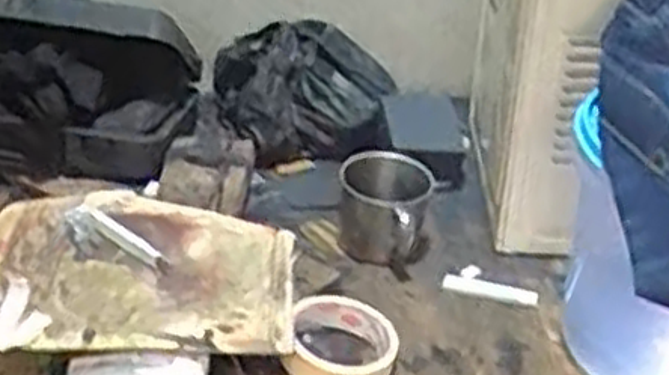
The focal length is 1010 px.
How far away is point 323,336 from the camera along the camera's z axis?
825 mm

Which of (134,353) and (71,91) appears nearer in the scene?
(134,353)

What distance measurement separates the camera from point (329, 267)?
0.896m

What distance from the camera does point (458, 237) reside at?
3.133 feet

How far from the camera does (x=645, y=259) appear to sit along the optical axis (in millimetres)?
636

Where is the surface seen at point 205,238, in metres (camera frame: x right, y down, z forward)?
(-0.106, 0.042, 0.838)

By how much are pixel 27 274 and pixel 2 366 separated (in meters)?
0.075

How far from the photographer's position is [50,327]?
2.413 ft

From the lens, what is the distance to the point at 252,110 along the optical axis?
1.048 m

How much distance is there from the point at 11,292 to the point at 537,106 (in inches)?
18.24

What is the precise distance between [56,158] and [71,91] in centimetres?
6.6

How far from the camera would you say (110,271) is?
2.599 feet

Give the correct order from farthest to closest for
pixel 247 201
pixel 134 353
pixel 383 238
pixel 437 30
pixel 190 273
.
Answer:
pixel 437 30 → pixel 247 201 → pixel 383 238 → pixel 190 273 → pixel 134 353

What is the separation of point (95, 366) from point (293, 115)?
41.5 cm

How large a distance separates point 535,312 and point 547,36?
0.232 m

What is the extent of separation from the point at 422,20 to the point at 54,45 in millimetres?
428

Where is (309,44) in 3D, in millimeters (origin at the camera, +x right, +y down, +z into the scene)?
(-26, -150, 1057)

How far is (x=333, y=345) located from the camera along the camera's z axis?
0.824m

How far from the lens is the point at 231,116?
1.068m

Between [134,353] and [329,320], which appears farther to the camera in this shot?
[329,320]

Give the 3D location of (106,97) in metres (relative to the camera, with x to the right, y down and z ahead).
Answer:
(-0.219, -0.087, 0.979)

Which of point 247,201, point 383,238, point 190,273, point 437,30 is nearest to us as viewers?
point 190,273

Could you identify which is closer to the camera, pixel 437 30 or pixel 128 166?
pixel 128 166
